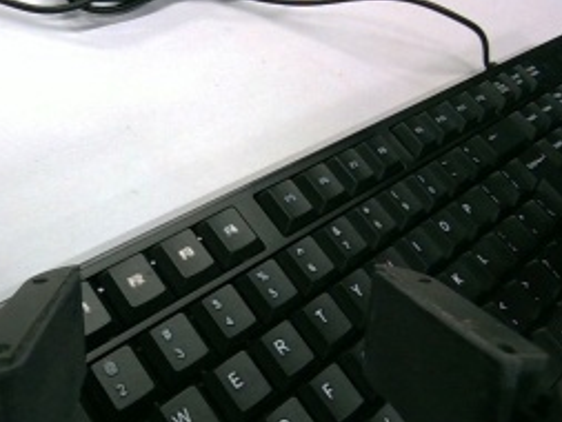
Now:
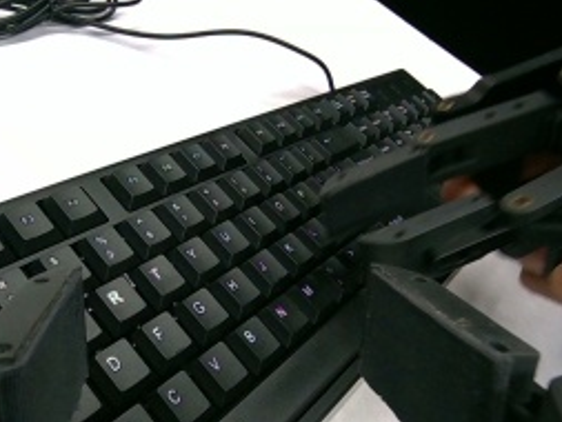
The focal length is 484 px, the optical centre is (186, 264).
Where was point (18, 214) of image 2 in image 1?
[176, 246]
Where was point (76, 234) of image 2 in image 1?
[232, 267]
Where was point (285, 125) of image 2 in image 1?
[445, 119]
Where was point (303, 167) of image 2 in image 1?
[467, 174]
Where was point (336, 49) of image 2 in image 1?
[487, 6]
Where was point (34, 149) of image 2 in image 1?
[170, 149]
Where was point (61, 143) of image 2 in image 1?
[197, 140]
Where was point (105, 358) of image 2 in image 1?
[277, 421]
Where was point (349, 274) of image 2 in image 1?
[525, 311]
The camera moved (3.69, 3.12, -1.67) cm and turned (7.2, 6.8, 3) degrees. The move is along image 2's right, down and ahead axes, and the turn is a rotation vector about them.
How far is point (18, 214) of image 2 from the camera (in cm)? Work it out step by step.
In image 1: (176, 246)
Lens distortion: small
Without the rotation = (176, 246) rotated by (-7.2, -6.8, -3) degrees = (119, 309)
Parallax in x = 119 - 18 = 101 px
Pixels from centre = 119 - 186 = -67 px
Depth = (focal length · move right - pixels from centre · move ahead) / parallax = (484 · 3.69 - (-67) · (-1.67)) / 101 = (1785.96 - 111.89) / 101 = 1674.07 / 101 = 16.6 cm
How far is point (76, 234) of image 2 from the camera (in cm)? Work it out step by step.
In image 1: (232, 267)
Lens distortion: small
Without the rotation = (232, 267) rotated by (-7.2, -6.8, -3) degrees = (176, 327)
Parallax in x = 176 - 76 = 100 px
Pixels from centre = 176 - 186 = -10 px
Depth = (focal length · move right - pixels from centre · move ahead) / parallax = (484 · 3.69 - (-10) · (-1.67)) / 100 = (1785.96 - 16.7) / 100 = 1769.26 / 100 = 17.7 cm
